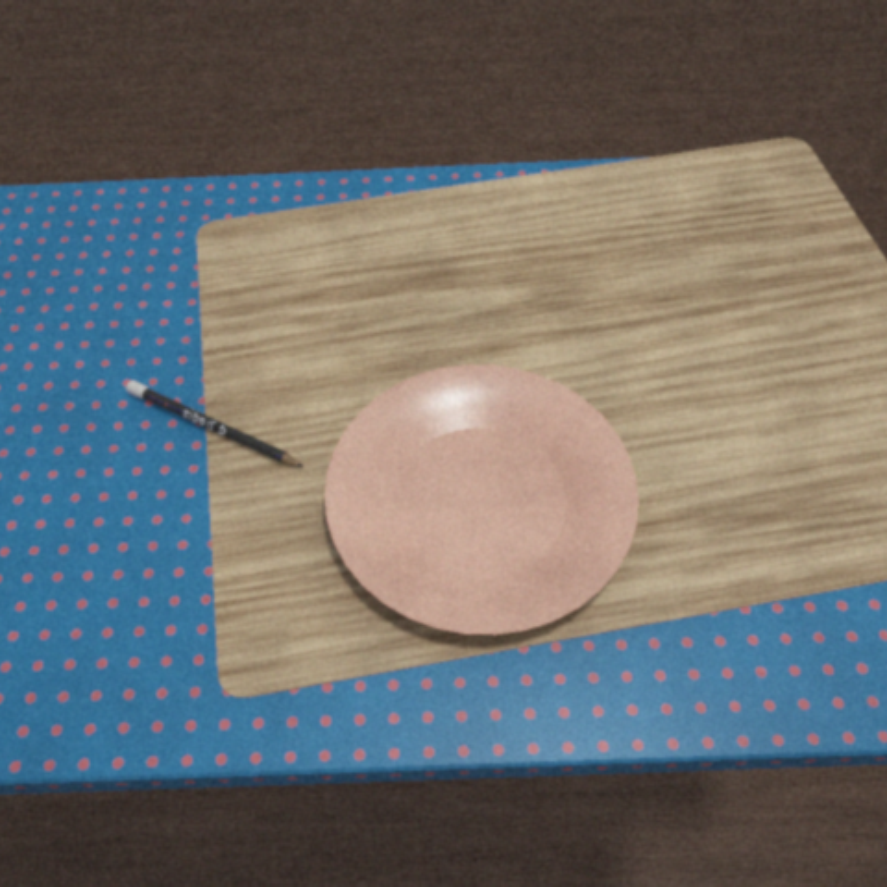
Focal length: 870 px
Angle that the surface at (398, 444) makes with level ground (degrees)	22
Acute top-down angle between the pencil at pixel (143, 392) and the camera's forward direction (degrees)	62
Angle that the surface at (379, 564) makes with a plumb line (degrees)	67
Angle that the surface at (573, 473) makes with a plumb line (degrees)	68
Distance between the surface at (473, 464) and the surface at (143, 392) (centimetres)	24.2
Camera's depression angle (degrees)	56
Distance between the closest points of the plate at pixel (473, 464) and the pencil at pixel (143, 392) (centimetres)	2.7
